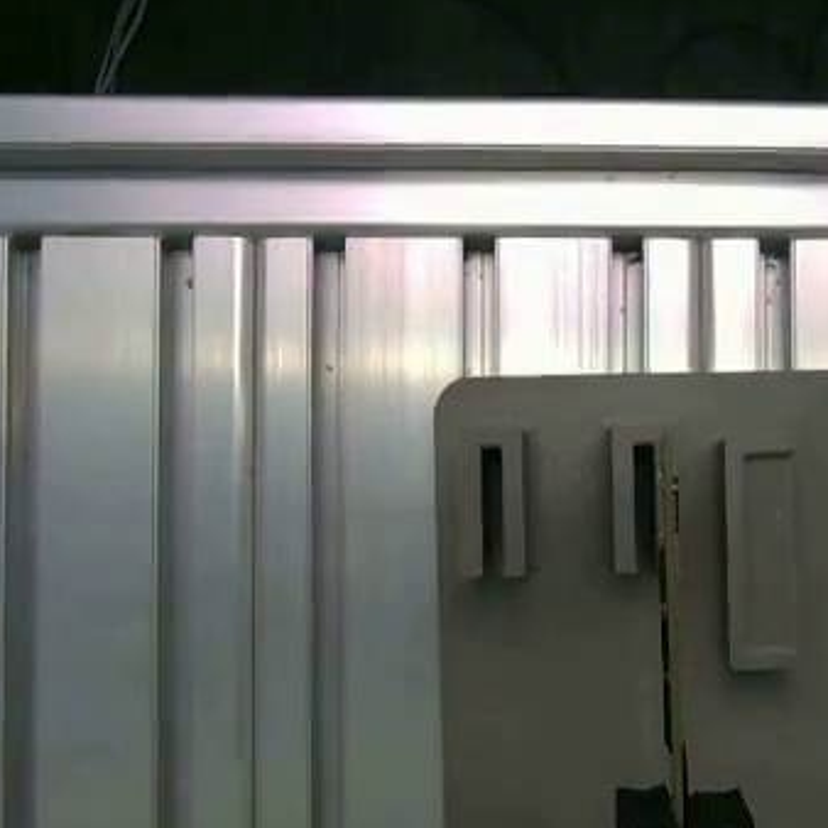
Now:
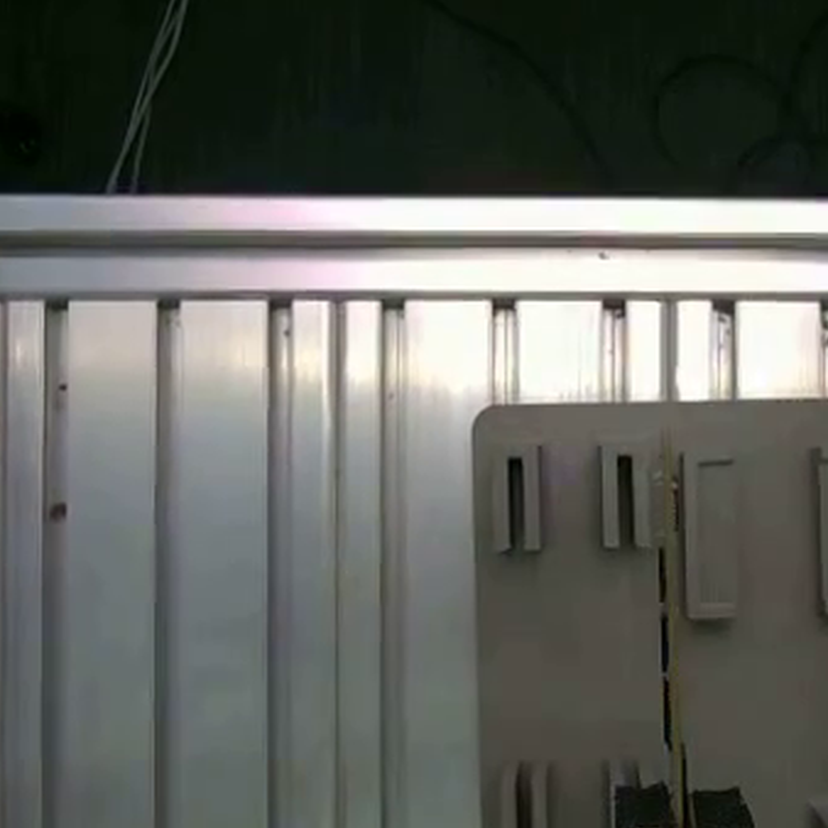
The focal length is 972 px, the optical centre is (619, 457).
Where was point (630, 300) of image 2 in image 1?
[649, 237]
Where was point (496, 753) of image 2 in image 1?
out of view
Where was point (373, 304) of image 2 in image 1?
[303, 243]
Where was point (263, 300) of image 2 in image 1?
[154, 236]
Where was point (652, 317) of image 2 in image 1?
[679, 260]
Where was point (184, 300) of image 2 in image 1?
[47, 236]
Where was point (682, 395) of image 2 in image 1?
[718, 365]
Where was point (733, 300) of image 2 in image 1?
[787, 238]
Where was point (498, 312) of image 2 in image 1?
[471, 255]
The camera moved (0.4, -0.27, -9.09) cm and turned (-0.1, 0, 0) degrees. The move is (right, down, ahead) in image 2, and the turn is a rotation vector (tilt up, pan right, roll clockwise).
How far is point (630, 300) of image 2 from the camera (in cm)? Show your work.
Same point in image 1: (649, 237)
Lens distortion: small
Without the rotation = (649, 237) rotated by (0.1, 0, 0) degrees = (649, 235)
Shift in y = 235 - 300 = -65 px
Pixels from centre = 235 - 457 = -222 px
Depth = (focal length × move down - pixels from centre × move ahead) / shift = (972 × (-0.27) - (-222) × (-9.09)) / (-65) = (-262.44 - 2017.98) / (-65) = -2280.42 / (-65) = 35.1 cm
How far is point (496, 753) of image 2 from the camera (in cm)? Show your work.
Same point in image 1: out of view, so can't triangulate
Depth by eye ≈ 33.9 cm
